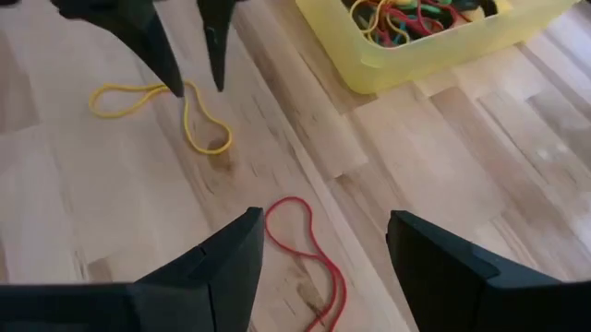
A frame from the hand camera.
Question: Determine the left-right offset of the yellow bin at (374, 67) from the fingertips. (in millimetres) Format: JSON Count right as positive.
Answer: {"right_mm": 46}

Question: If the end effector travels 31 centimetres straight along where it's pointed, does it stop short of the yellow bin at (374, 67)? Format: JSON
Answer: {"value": false}

